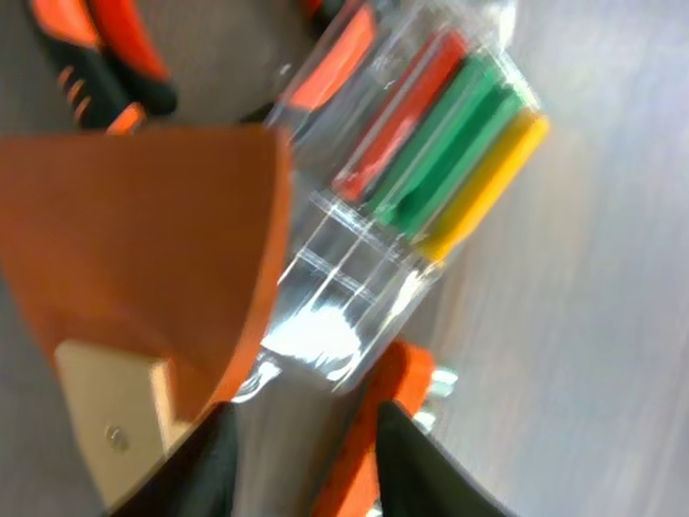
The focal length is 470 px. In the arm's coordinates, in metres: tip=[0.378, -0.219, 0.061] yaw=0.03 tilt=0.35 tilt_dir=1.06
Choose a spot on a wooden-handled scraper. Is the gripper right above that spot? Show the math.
Wooden-handled scraper: at (137, 246)
Spot straight below the gripper: (273, 334)
Offset right in the image ≈ -0.036 m
Offset up in the image ≈ 0.034 m
Image right, in the arm's axes = (cos(yaw), sin(yaw)) = (cos(0.03), sin(0.03)) = (1.000, 0.030)
Image up, in the arm's axes = (-sin(yaw), cos(yaw)) = (-0.030, 1.000)
Move = offset right * image right + offset up * image up = -0.036 * (1.000, 0.030) + 0.034 * (-0.030, 1.000) = (-0.037, 0.033) m
Target = tip + move = (0.378, -0.219) + (-0.037, 0.033) = (0.341, -0.186) m
Distance to move = sqrt((-0.037)^2 + 0.033^2) = 0.050 m
Lined up (within 0.02 m)? 0.050 >= 0.02, so no
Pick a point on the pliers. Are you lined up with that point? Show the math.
Pliers: at (108, 58)
Spot straight below the gripper: (273, 334)
Offset right in the image ≈ -0.046 m
Offset up in the image ≈ 0.081 m
Image right, in the arm's axes = (cos(yaw), sin(yaw)) = (cos(0.03), sin(0.03)) = (1.000, 0.030)
Image up, in the arm's axes = (-sin(yaw), cos(yaw)) = (-0.030, 1.000)
Move = offset right * image right + offset up * image up = -0.046 * (1.000, 0.030) + 0.081 * (-0.030, 1.000) = (-0.048, 0.080) m
Target = tip + move = (0.378, -0.219) + (-0.048, 0.080) = (0.330, -0.139) m
Distance to move = sqrt((-0.048)^2 + 0.080^2) = 0.093 m
Lined up (within 0.02 m)? 0.093 >= 0.02, so no
